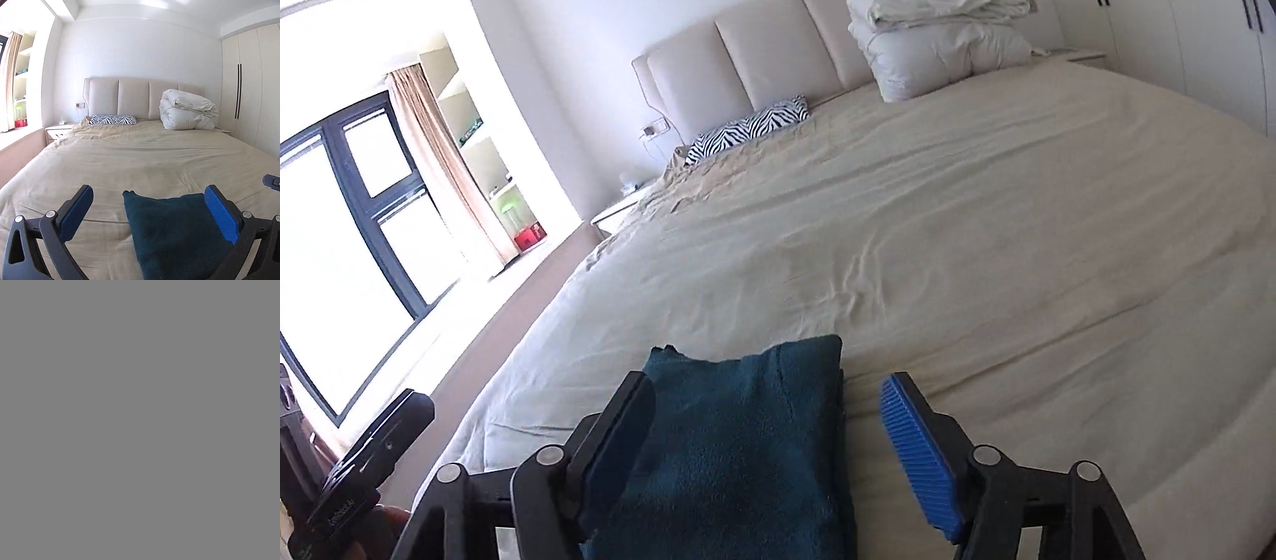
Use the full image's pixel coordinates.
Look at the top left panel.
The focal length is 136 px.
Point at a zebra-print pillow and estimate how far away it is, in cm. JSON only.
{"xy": [113, 120], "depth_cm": 162.1}
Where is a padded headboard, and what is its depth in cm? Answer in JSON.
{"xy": [134, 99], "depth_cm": 186.6}
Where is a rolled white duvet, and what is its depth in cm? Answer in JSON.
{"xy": [188, 112], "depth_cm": 141.7}
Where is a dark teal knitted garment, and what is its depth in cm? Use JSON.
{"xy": [170, 227], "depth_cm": 28.8}
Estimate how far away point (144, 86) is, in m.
1.858
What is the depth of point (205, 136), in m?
1.307
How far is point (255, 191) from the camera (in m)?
0.437
